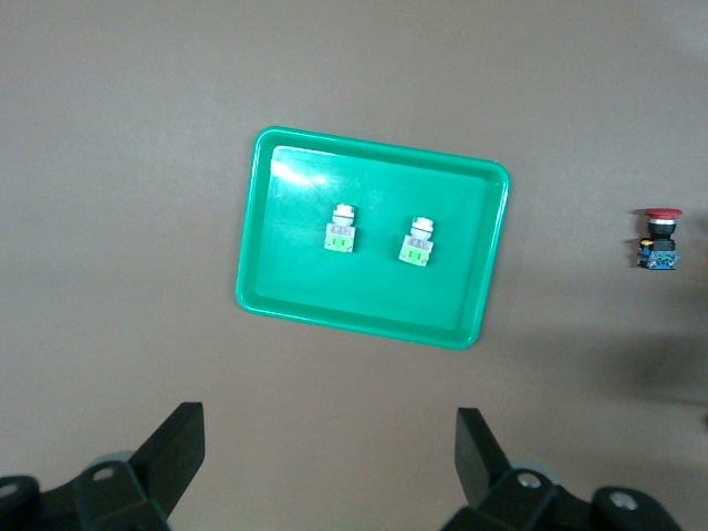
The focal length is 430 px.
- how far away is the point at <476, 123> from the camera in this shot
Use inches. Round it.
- 22 in
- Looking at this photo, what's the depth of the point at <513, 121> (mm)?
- 562 mm
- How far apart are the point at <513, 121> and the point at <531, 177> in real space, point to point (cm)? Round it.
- 8 cm
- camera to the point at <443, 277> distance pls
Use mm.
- 594 mm
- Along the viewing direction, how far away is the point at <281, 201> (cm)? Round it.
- 59 cm
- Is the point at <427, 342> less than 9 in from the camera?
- no
